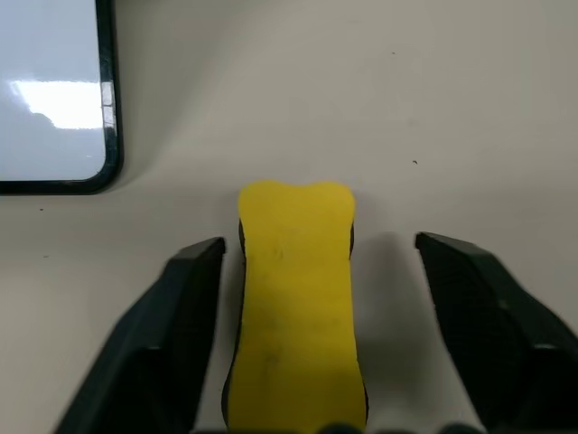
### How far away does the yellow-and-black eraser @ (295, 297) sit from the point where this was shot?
The camera's distance to the yellow-and-black eraser @ (295, 297) comes out to 0.091 meters.

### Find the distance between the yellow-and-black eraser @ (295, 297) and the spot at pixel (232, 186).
The distance separating the yellow-and-black eraser @ (295, 297) and the spot at pixel (232, 186) is roughly 0.043 meters.

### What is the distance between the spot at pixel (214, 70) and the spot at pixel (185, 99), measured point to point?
The spot at pixel (214, 70) and the spot at pixel (185, 99) sit about 0.014 meters from each other.

